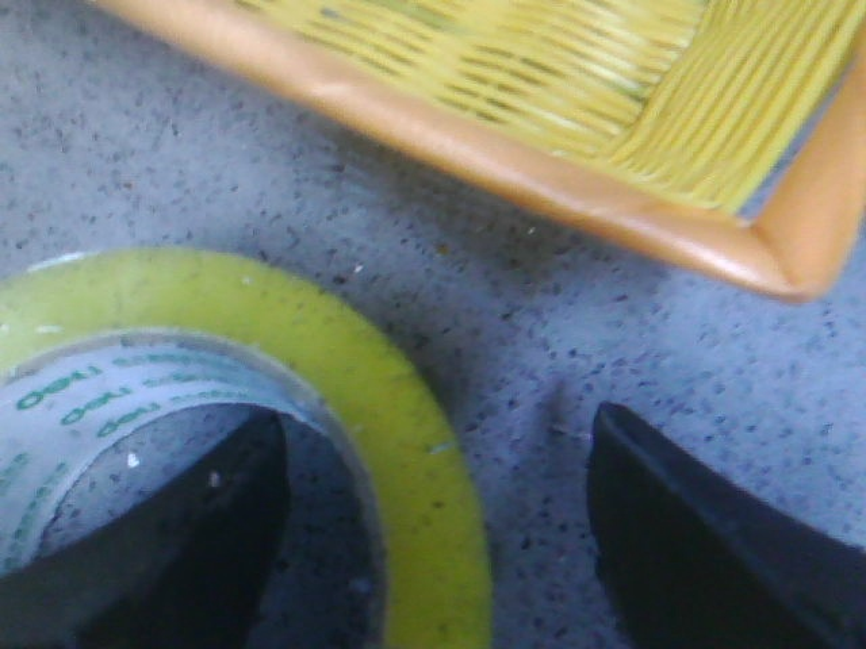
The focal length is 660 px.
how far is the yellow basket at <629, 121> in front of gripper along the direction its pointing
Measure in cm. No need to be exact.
8 centimetres
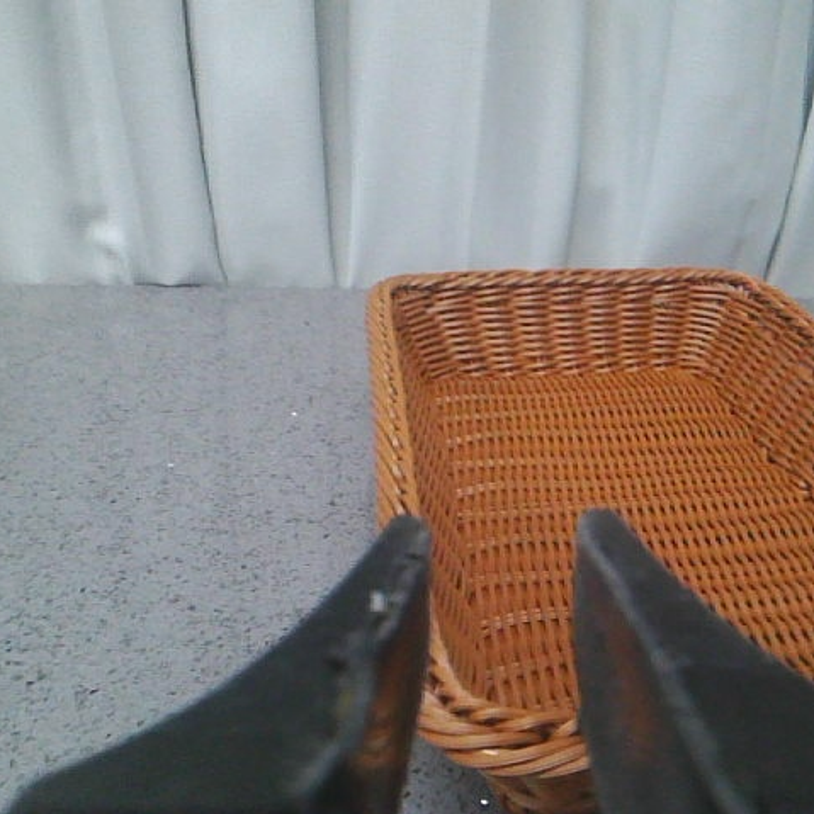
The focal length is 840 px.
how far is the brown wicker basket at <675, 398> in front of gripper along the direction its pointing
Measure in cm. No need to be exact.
35 centimetres
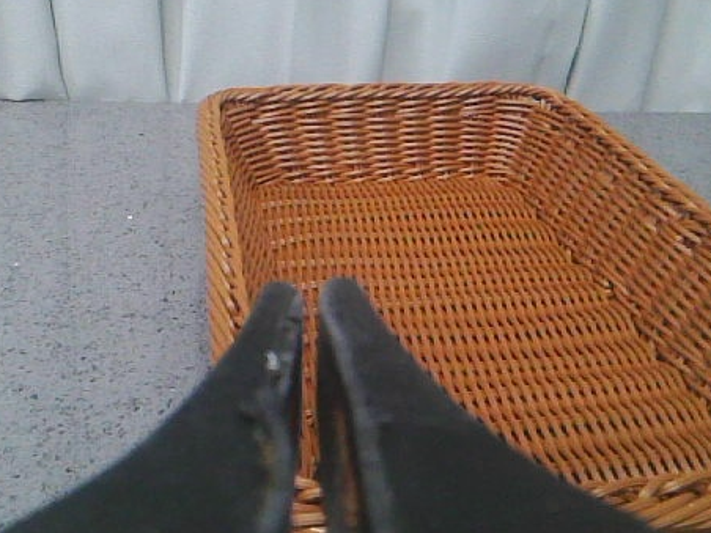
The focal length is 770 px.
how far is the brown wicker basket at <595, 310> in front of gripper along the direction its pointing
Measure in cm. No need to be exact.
24 centimetres
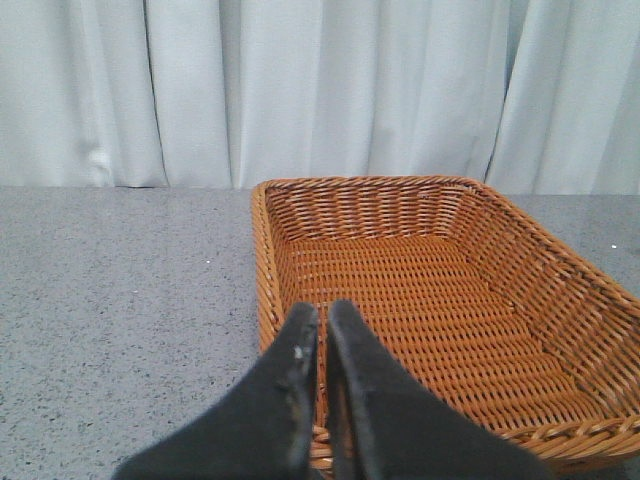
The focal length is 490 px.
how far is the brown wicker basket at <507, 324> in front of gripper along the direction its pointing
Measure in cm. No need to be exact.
23 centimetres
